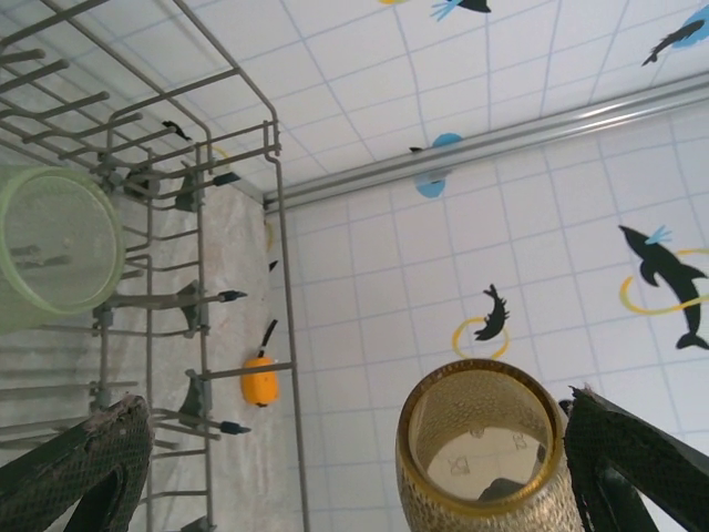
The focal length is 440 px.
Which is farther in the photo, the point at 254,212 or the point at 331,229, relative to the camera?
the point at 331,229

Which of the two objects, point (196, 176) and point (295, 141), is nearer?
point (196, 176)

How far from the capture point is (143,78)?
0.328 meters

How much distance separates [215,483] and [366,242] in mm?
413

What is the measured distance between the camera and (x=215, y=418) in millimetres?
481

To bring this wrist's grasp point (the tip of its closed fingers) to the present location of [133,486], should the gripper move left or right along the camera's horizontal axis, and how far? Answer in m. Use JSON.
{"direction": "left", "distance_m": 0.046}

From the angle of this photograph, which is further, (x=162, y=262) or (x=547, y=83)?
(x=547, y=83)

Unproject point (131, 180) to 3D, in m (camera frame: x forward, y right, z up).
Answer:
(0.389, -0.200, 0.079)

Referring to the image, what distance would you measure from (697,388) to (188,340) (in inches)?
24.78

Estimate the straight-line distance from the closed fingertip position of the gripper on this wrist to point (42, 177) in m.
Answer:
0.151

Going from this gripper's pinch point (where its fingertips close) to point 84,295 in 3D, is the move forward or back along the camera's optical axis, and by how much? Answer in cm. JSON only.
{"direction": "forward", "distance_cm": 7.9}

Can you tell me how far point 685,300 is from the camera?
1.877ft

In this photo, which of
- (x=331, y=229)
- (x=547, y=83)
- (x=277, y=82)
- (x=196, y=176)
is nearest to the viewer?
(x=196, y=176)

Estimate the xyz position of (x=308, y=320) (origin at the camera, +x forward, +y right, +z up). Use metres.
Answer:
(0.724, -0.074, -0.088)

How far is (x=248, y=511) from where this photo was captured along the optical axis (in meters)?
0.503

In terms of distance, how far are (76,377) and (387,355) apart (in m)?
0.438

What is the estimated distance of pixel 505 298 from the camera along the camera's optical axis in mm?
641

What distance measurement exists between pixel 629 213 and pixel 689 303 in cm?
14.1

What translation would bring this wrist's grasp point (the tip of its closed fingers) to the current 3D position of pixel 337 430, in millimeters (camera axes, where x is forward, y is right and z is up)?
(578, -26, -220)

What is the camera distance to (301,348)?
71.7cm

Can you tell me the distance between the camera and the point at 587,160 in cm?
63.8

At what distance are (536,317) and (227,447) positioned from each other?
17.63 inches

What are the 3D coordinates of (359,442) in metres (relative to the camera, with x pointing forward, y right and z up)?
(0.661, 0.010, -0.266)

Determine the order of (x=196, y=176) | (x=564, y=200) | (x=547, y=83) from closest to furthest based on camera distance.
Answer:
(x=196, y=176), (x=547, y=83), (x=564, y=200)

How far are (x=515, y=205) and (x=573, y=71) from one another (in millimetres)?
194

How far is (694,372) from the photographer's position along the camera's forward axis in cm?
55.6

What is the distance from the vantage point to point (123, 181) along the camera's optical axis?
1.157 feet
